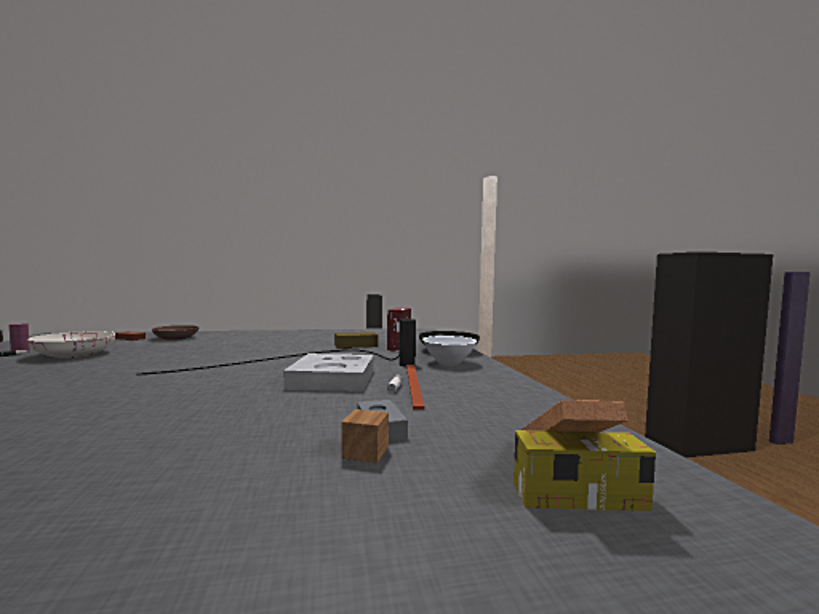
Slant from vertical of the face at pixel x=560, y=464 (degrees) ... 0
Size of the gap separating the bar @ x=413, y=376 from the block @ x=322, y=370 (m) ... 0.059
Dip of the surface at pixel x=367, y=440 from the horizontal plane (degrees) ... 90
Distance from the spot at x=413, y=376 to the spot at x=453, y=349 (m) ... 0.107
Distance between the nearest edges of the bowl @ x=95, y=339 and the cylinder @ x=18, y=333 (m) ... 0.064
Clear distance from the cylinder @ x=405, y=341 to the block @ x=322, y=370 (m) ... 0.063
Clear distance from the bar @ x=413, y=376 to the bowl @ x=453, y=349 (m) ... 0.041
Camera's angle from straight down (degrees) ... 85
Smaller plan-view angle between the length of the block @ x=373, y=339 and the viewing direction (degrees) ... 72
